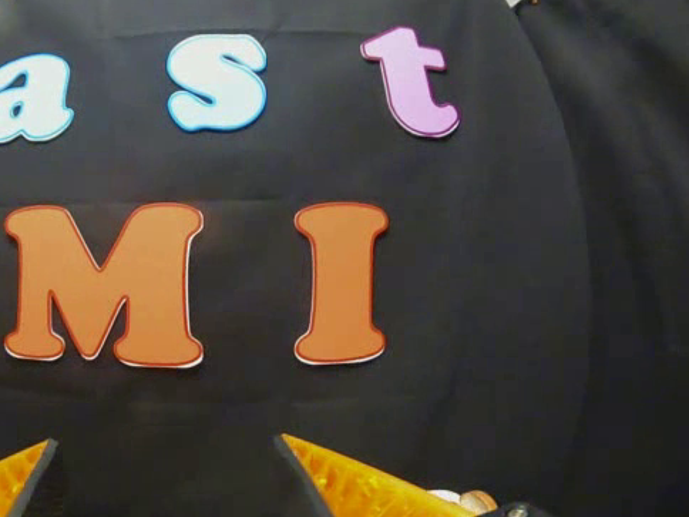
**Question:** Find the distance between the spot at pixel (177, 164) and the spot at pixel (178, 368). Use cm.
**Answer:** around 40.4 centimeters

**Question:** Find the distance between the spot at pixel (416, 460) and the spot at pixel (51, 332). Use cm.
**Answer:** around 72.3 centimeters

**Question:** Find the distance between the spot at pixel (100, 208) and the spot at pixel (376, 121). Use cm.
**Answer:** around 54.7 centimeters

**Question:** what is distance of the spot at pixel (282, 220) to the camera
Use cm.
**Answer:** around 78.0 centimeters

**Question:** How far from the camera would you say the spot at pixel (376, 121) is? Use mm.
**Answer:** around 847 millimeters

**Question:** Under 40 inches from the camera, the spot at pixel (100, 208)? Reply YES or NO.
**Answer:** YES

